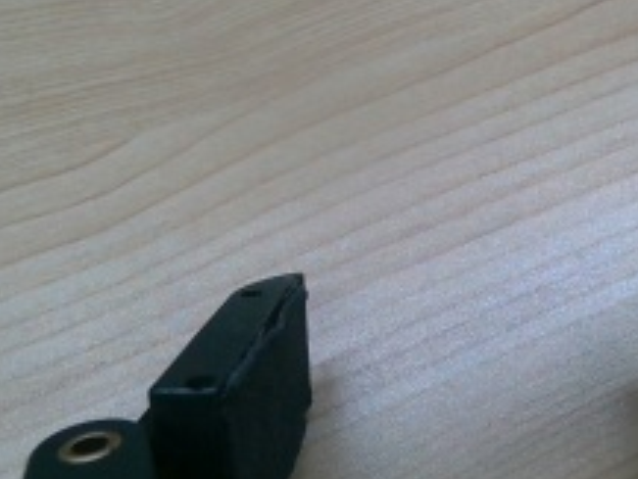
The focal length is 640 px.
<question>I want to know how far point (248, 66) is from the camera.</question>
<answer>approx. 6.2 in</answer>
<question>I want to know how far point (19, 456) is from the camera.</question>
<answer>approx. 4.3 in</answer>
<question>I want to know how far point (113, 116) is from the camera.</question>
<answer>approx. 6.0 in</answer>
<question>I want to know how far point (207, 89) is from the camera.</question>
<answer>approx. 6.1 in</answer>
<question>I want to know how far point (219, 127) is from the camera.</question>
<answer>approx. 5.8 in</answer>
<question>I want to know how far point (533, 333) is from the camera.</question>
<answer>approx. 4.3 in</answer>
